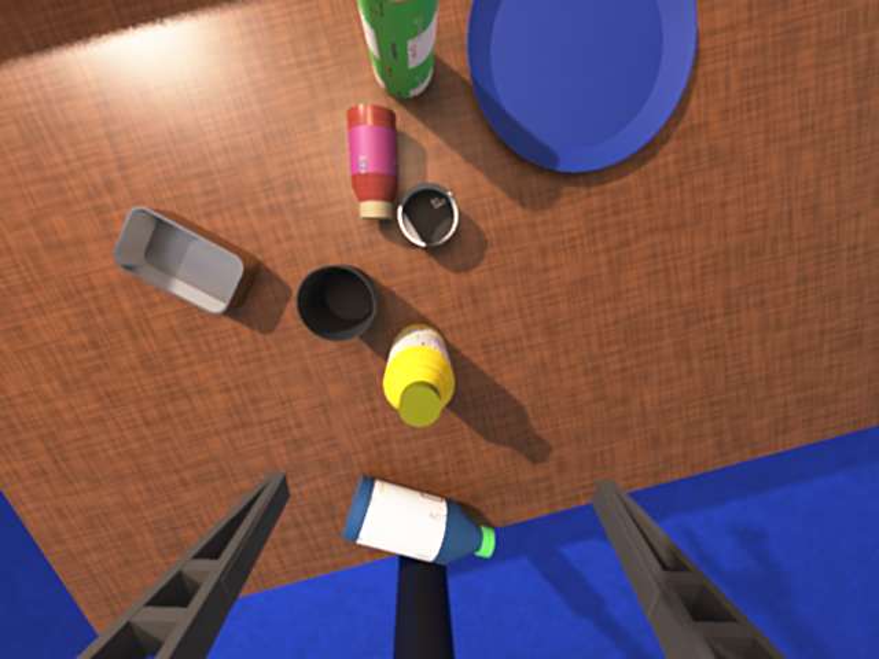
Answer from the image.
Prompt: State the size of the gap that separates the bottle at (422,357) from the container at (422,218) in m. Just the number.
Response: 0.082

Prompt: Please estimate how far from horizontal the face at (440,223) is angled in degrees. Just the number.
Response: 0

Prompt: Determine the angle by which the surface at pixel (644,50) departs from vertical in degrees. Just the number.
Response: 90

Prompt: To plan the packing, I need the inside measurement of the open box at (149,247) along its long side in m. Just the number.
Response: 0.098

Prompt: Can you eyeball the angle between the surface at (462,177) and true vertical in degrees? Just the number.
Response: 90

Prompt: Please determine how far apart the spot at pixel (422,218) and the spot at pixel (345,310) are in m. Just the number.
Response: 0.122

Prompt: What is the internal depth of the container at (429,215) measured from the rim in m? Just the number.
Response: 0.032

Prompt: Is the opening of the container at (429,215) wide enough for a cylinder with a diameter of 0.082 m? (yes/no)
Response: No.

